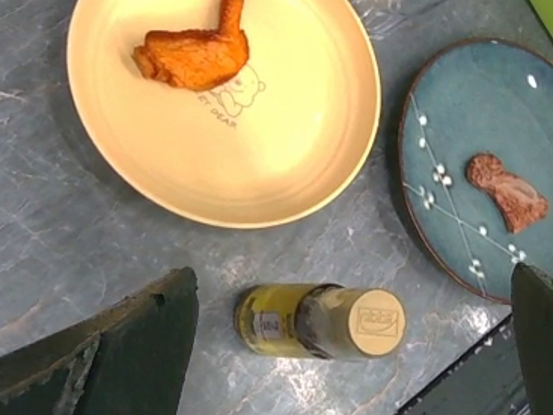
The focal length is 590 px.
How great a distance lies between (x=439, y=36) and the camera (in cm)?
46.9

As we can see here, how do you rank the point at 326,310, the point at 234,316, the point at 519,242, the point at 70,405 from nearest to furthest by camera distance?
the point at 70,405 < the point at 326,310 < the point at 234,316 < the point at 519,242

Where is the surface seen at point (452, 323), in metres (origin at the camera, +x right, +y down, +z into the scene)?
(0.132, 0.087, 0.431)

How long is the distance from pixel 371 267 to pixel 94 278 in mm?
181

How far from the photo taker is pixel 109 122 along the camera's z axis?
14.17 inches

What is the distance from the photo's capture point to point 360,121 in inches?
16.10

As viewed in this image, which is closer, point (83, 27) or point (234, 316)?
point (83, 27)

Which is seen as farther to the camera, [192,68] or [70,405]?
[192,68]

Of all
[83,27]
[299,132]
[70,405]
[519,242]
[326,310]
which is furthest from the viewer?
[519,242]

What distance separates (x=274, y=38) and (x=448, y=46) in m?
0.153

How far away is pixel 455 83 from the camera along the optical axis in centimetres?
44.7

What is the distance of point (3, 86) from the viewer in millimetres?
359

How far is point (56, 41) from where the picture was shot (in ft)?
1.223

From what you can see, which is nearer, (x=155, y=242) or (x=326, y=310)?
(x=326, y=310)

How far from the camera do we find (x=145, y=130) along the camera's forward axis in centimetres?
37.3

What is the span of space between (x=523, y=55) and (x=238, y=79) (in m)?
0.239

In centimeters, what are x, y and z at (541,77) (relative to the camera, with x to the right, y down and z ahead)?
(22.2, -10.9, 47.0)

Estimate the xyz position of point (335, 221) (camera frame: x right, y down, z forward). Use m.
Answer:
(0.042, 0.009, 0.413)

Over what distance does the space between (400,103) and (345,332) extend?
25.0 centimetres

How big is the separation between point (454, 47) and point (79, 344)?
1.329 feet

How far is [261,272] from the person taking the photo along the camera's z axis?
1.282 ft

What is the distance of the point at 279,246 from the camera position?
39.7cm

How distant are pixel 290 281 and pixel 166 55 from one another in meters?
0.162
